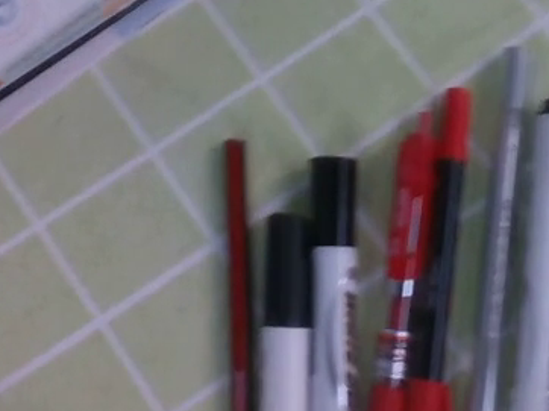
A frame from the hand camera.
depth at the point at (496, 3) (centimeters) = 32
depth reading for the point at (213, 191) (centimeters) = 32
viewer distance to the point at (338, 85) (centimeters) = 32
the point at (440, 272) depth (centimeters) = 30
